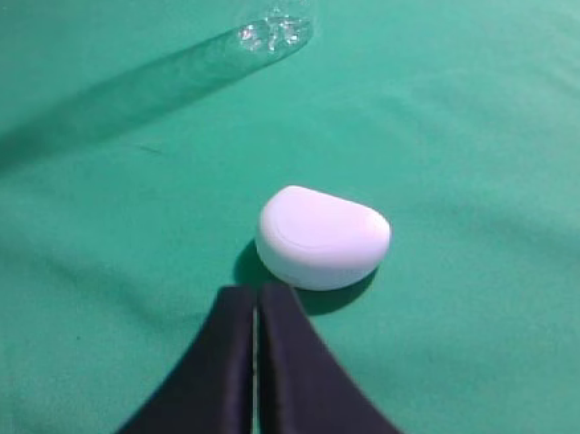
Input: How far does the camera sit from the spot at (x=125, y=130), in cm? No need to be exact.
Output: 39
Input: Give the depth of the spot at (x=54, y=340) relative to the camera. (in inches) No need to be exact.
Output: 12
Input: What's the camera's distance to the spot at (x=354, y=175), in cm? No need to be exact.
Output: 33
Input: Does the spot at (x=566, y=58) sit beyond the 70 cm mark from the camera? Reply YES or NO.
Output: NO
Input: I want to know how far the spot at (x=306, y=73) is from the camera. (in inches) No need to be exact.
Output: 15
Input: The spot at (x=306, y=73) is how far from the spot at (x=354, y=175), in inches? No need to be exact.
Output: 4
